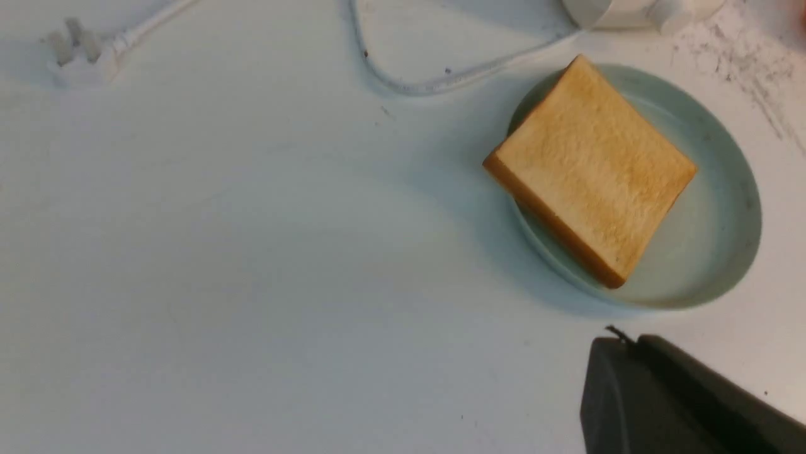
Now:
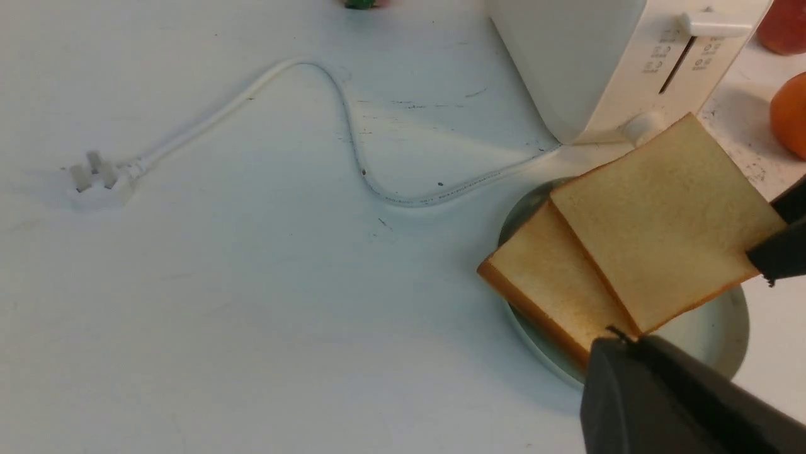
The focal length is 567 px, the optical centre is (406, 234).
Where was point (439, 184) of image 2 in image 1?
[447, 71]
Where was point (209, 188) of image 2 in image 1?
[199, 66]
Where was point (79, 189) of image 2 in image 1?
[60, 62]
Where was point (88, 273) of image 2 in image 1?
[75, 153]
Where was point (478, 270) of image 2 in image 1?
[485, 163]
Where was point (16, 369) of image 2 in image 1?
[6, 249]
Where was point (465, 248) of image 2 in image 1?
[472, 139]
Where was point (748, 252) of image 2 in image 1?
moved
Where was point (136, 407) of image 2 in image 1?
[132, 289]
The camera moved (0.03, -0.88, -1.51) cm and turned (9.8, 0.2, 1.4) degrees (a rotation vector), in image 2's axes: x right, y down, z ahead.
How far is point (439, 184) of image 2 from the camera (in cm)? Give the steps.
Same point in image 1: (447, 71)
Lens distortion: small
With the camera's turn undone = (447, 71) rotated by (-9.8, -0.2, -1.4) degrees = (441, 171)
Disparity in y = 171 − 184 = -13 px
Pixels from centre = 171 − 234 = -63 px
Depth = (focal length × move down − pixels from centre × move ahead) / disparity = (567 × (-0.88) − (-63) × (-1.51)) / (-13) = (-498.96 − 95.13) / (-13) = -594.09 / (-13) = 45.7 cm
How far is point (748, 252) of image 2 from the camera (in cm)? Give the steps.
Same point in image 1: it moved, so can't triangulate
Estimated depth ≈ 35.8 cm
